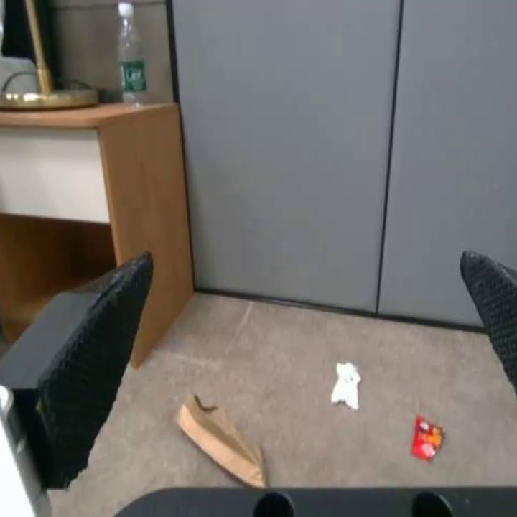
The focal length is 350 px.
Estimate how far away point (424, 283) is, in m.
0.926
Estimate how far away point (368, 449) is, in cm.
64.2
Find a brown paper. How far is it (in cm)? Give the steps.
Position in the image: (225, 441)
Edges: (181, 403), (266, 478)
Size in pixels = √((266 − 181)² + (478 − 403)²) = 113 px
Physical size ≈ 20.5 cm
Distance from the camera = focal length × physical size ÷ size in pixels = 350 × 20.5 ÷ 113 = 63.5 cm
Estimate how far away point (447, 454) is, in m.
0.629
